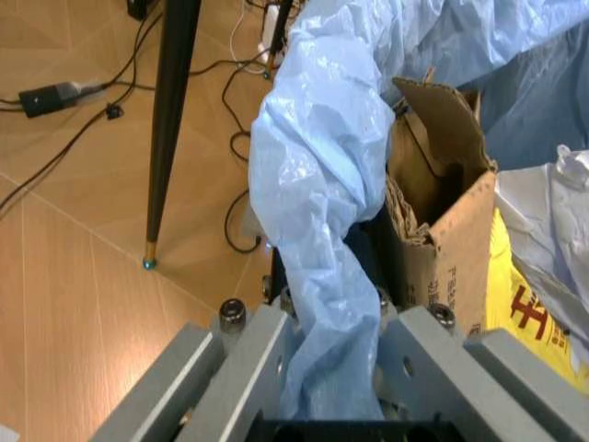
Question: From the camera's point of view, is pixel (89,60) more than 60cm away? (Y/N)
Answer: Y

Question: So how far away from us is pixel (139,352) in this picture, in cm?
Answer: approx. 69.2cm

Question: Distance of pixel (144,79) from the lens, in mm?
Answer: approx. 1039mm

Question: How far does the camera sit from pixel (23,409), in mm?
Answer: approx. 592mm

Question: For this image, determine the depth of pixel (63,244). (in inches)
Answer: approx. 29.0in

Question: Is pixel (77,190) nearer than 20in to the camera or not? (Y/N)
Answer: N

